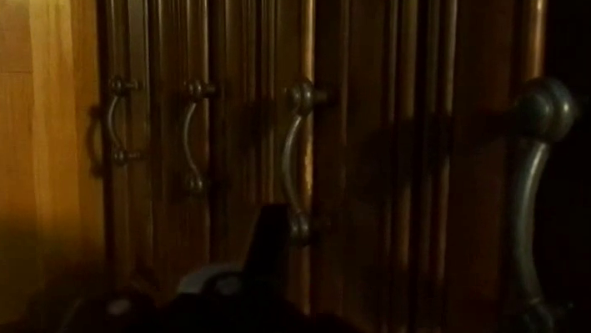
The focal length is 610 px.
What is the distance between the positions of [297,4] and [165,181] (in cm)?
29.4

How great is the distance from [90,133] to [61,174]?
0.225ft

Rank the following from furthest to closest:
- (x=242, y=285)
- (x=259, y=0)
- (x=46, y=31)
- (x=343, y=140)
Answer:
1. (x=46, y=31)
2. (x=259, y=0)
3. (x=343, y=140)
4. (x=242, y=285)

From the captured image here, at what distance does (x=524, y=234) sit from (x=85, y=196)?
79.5cm

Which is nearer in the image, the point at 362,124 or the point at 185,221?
the point at 362,124

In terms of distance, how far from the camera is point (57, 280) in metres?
0.902

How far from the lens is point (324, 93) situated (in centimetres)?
34.9

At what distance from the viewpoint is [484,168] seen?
0.247 metres

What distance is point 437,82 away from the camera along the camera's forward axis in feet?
0.878

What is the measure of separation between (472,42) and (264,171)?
205 millimetres

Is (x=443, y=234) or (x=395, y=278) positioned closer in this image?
(x=443, y=234)

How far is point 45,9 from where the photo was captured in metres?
0.846

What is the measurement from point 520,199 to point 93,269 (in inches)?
32.40

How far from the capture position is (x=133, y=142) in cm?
70.1

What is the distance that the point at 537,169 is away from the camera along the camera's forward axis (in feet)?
0.666

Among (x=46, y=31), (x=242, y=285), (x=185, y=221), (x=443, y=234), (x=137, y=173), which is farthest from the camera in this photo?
(x=46, y=31)

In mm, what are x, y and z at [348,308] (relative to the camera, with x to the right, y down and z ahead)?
(31, 80, 346)

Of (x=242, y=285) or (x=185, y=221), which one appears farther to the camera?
(x=185, y=221)

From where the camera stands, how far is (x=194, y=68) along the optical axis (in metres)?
0.528

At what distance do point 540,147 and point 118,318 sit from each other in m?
0.152

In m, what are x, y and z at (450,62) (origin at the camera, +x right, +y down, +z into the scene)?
(0.067, -0.045, 0.259)

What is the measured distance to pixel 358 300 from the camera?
33.5 centimetres

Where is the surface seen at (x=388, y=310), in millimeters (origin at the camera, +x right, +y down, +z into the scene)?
(48, 74, 313)
